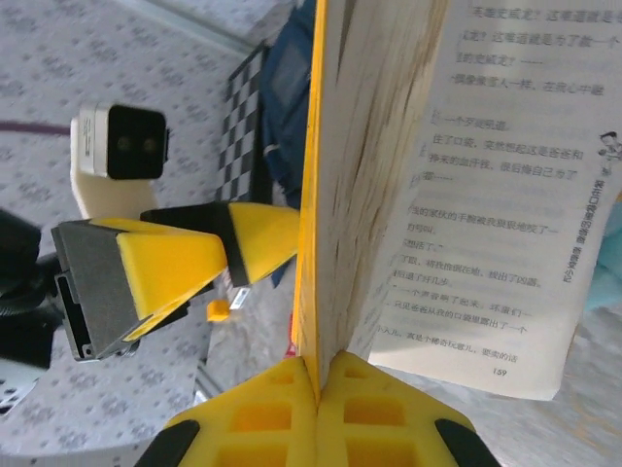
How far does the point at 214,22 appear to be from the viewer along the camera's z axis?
2.656ft

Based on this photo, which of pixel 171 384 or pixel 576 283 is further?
pixel 171 384

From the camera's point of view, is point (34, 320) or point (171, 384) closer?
point (34, 320)

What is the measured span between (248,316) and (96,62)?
56.0 centimetres

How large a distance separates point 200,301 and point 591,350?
0.751 meters

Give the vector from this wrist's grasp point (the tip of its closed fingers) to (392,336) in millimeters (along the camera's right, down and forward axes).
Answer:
(33, 8, 68)

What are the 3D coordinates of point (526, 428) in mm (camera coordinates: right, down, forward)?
(162, 148, 285)

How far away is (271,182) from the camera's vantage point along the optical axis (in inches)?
26.85

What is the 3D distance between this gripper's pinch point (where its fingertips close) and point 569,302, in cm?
10.7

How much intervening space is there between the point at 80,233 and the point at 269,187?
541 mm

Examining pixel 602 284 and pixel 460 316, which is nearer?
pixel 460 316

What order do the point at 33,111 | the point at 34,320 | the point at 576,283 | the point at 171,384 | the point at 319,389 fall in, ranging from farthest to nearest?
the point at 171,384 > the point at 33,111 > the point at 34,320 > the point at 576,283 > the point at 319,389

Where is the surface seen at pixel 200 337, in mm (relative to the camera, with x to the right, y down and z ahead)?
(-257, 237, 865)

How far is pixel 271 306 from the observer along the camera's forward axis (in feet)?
2.065

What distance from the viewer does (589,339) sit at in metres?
0.261

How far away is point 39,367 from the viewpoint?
23.3cm

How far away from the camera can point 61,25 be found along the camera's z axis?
0.680m

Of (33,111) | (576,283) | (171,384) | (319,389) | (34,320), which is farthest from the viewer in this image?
(171,384)

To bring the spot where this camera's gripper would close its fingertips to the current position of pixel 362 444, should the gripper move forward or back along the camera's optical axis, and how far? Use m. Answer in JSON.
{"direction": "back", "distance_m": 0.035}

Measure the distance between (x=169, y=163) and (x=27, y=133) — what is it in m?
0.245

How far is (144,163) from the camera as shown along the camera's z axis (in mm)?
202

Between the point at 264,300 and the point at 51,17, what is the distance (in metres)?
0.630

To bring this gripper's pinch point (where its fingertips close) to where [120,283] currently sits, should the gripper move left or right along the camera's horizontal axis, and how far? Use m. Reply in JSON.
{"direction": "left", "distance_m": 0.071}

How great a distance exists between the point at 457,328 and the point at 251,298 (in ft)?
1.878

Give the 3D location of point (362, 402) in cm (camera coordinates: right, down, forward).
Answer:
(0.9, 3.2, 7.2)

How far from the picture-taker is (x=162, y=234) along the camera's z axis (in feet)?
0.487

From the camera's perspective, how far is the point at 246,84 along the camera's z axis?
75.5cm
